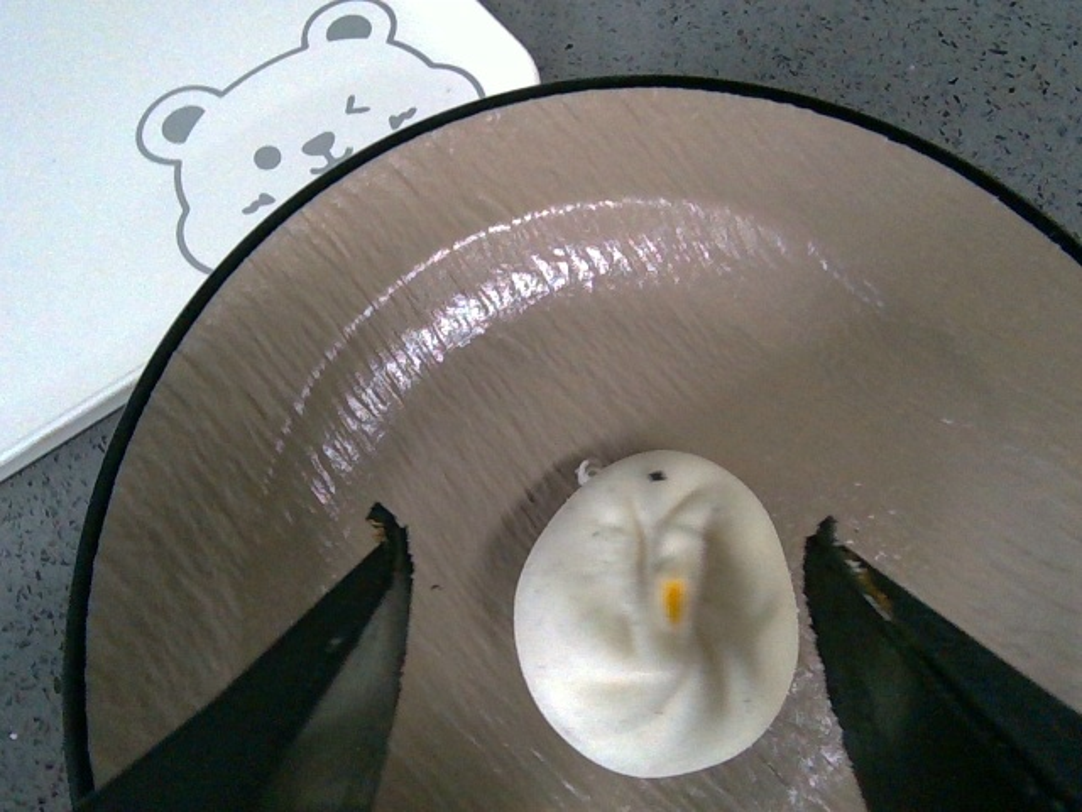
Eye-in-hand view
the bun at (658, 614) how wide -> Best guess: 5.4 centimetres.
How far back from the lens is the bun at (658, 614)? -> That's 11.8 centimetres.
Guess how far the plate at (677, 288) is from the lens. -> 16.8 centimetres from the camera.
